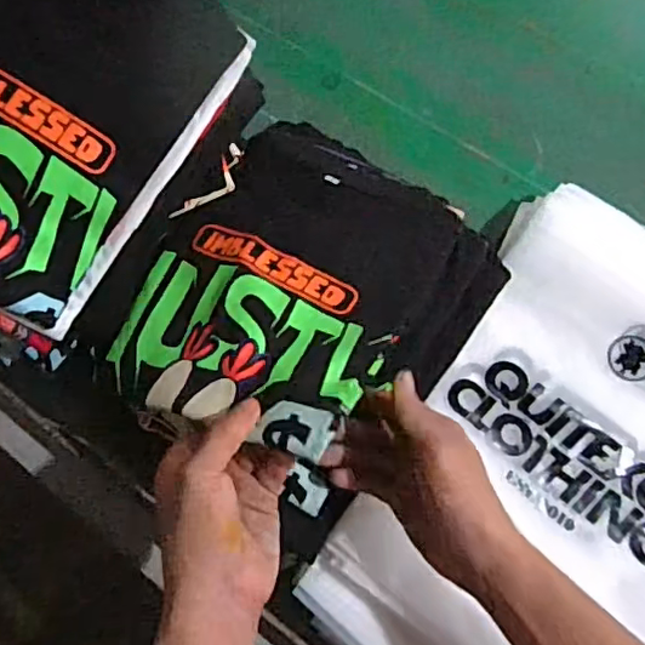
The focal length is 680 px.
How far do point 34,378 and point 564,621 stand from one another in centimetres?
42.3

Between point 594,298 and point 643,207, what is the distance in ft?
0.51

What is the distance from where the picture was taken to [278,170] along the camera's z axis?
0.58 metres

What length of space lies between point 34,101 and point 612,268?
48.3cm

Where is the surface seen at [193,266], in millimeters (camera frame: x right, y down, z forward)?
(-105, -48, 534)

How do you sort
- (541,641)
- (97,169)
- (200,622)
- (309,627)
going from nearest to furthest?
1. (200,622)
2. (541,641)
3. (97,169)
4. (309,627)

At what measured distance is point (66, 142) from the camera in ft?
1.50

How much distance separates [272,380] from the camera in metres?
0.45

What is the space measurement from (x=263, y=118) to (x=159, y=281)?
9.30 inches

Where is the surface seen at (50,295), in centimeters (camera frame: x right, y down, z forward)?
(-20.3, -2.2, 48.7)

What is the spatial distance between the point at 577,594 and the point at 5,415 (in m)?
0.45

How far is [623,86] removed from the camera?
712 mm

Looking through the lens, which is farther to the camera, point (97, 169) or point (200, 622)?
point (97, 169)

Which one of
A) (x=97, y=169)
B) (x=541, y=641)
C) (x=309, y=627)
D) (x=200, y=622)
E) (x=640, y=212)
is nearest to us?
(x=200, y=622)

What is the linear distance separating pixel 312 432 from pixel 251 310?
0.12 meters

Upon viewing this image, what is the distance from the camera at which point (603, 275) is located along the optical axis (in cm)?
59.5

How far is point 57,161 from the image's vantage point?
460 mm

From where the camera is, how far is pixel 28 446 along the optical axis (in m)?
0.58

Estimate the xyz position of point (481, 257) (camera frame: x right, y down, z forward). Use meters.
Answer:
(0.131, -0.059, 0.578)

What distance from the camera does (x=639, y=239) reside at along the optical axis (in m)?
0.61

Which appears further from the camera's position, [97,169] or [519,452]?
[519,452]

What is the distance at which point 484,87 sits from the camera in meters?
0.72

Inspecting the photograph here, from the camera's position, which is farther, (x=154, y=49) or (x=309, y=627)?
(x=309, y=627)
